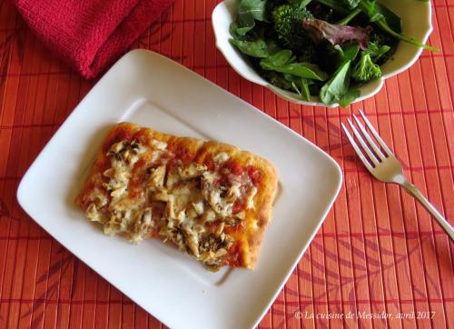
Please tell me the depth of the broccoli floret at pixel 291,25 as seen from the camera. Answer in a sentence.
Its depth is about 528 mm.
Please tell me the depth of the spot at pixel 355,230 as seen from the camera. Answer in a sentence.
Its depth is about 567 mm.
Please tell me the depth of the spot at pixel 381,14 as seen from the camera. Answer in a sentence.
Its depth is about 540 mm.
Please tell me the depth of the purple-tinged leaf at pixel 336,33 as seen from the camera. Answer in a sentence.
Its depth is about 520 mm.
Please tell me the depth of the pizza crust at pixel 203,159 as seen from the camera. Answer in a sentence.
Its depth is about 552 mm.
